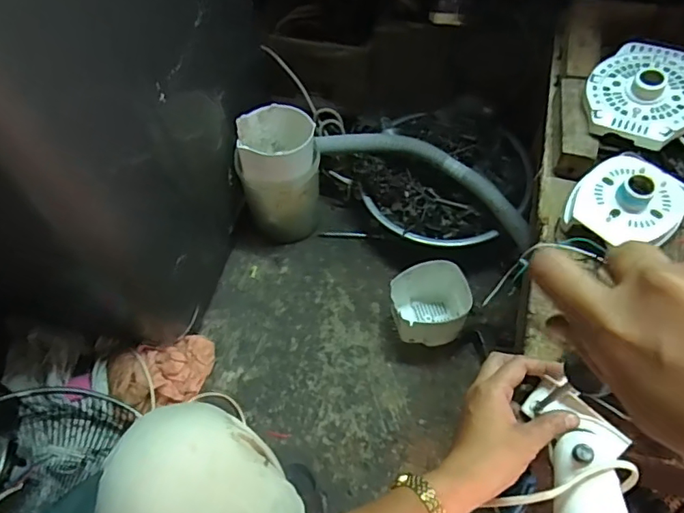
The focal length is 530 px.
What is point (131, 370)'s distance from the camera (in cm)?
78.7

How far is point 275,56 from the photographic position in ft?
3.088

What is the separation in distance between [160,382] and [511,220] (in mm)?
607

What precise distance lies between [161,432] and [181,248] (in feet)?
1.655

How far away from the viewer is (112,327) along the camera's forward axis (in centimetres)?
82.1

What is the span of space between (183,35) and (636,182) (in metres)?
0.552

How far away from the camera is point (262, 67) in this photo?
0.940m

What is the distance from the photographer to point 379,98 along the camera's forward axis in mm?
1023

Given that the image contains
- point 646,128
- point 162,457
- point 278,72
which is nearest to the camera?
point 162,457

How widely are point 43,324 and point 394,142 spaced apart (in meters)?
0.652

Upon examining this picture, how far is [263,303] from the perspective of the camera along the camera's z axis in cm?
91.9

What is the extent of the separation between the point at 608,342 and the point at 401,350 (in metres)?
0.681

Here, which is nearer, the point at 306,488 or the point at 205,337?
the point at 306,488

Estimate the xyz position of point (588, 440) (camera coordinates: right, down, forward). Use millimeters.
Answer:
(201, 150, 433)

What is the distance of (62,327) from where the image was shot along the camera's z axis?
2.737ft

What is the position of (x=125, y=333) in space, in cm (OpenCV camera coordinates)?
(-34.5, 12.2, 82.6)

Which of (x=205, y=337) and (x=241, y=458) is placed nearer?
(x=241, y=458)

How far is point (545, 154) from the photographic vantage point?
2.106 feet

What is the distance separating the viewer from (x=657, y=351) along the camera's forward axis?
0.633ft

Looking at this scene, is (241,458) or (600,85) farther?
(600,85)

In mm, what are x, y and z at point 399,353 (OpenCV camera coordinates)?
(95, 161, 875)

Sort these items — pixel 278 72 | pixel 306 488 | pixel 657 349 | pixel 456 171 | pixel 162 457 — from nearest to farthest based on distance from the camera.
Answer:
pixel 657 349
pixel 162 457
pixel 306 488
pixel 456 171
pixel 278 72

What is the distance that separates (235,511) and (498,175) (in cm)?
73.5
